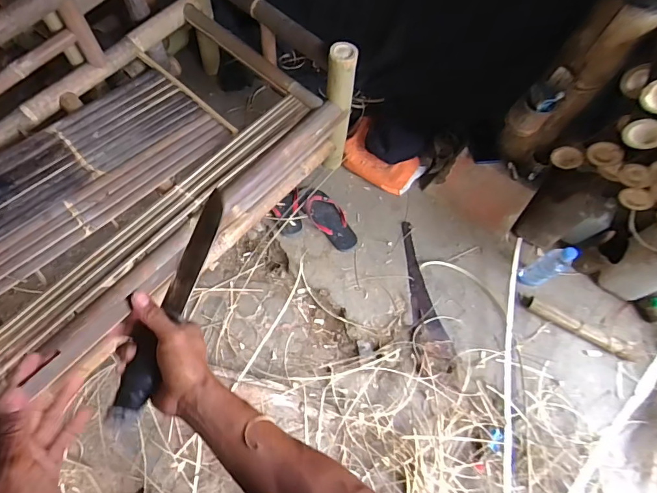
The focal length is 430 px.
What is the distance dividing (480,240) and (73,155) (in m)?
1.215

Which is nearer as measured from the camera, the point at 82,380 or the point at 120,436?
the point at 82,380

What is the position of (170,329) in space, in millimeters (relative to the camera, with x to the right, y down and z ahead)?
(-163, 86, 429)

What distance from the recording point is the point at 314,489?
1.242 feet

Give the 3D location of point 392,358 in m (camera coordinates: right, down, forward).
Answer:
(0.181, 0.324, 1.273)

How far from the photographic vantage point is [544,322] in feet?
4.294

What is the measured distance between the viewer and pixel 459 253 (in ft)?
4.573

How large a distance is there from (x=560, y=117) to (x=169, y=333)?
1.035 meters

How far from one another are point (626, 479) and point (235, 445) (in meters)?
1.144

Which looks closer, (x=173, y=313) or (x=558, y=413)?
(x=173, y=313)

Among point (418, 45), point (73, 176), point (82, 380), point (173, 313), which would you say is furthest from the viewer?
point (418, 45)

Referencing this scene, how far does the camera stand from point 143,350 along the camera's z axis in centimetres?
44.9

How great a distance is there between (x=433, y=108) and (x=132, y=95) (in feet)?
2.960

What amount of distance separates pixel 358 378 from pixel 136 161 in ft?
2.835

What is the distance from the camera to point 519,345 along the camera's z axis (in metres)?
1.292

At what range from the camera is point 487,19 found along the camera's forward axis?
1.192m

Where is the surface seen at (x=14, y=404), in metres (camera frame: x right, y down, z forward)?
(-0.254, 0.128, 0.324)

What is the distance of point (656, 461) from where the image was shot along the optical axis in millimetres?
1118

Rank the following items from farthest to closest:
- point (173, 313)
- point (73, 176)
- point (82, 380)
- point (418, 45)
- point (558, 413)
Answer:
1. point (418, 45)
2. point (558, 413)
3. point (73, 176)
4. point (173, 313)
5. point (82, 380)

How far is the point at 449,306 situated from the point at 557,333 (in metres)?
0.299

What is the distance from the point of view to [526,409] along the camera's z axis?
1.185 meters

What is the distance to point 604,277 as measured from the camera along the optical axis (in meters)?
1.376
